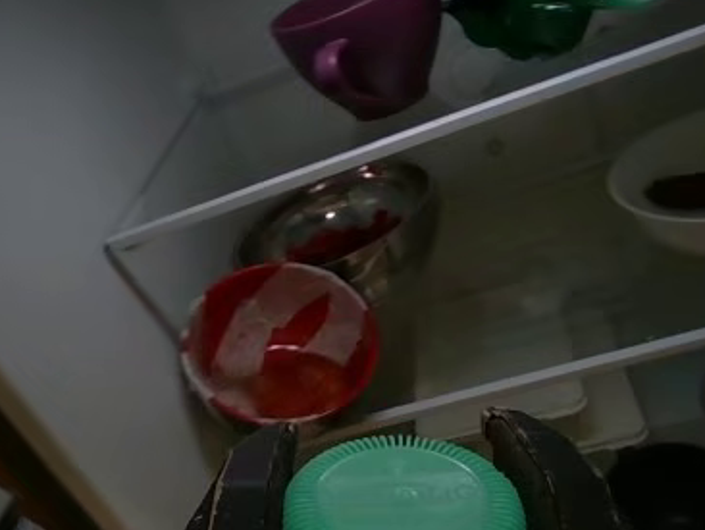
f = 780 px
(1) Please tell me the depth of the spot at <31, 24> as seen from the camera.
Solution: 17.0 inches
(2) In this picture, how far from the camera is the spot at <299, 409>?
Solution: 17.8 inches
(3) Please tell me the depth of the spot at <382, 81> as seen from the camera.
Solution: 16.1 inches
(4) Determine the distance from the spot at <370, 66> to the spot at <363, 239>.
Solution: 8.6 inches
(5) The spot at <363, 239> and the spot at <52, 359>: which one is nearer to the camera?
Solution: the spot at <52, 359>
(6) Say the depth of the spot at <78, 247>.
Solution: 16.3 inches
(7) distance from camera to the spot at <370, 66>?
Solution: 15.7 inches
